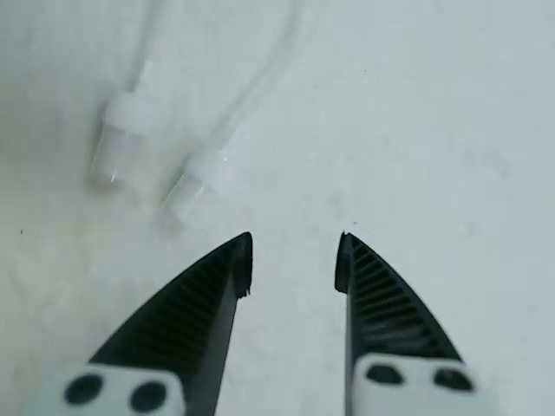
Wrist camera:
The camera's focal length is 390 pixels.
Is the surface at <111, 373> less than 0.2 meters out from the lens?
yes
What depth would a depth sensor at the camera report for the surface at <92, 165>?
0.205 meters
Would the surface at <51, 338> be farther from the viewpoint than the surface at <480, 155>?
no
